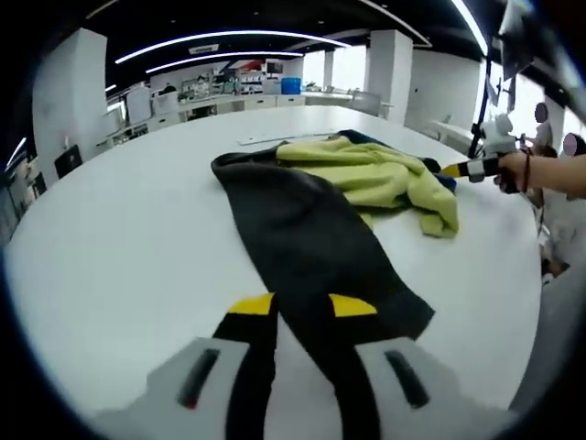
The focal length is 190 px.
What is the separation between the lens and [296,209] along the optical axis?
192 mm

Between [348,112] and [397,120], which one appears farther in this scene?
[397,120]

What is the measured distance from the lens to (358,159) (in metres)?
0.30

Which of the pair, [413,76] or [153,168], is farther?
[413,76]

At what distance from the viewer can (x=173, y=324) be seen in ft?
0.33

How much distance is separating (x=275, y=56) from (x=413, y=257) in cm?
682.0

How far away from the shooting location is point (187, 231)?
18.0 centimetres

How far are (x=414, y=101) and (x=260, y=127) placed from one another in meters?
5.00

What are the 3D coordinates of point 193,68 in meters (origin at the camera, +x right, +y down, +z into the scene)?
(-3.158, -4.387, 3.789)

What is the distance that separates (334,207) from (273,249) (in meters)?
0.07

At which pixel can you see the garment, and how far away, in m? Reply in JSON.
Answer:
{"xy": [339, 219], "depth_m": 0.181}

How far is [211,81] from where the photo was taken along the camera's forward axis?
4.23m

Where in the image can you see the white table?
(120,266)

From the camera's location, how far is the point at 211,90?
4.40m

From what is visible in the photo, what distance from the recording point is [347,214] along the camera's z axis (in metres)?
0.18

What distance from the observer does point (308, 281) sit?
0.14 m

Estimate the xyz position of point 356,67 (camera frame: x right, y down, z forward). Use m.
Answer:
(1.490, -3.919, 3.809)

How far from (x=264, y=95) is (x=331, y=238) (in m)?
2.50

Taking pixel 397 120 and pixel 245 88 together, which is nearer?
pixel 397 120
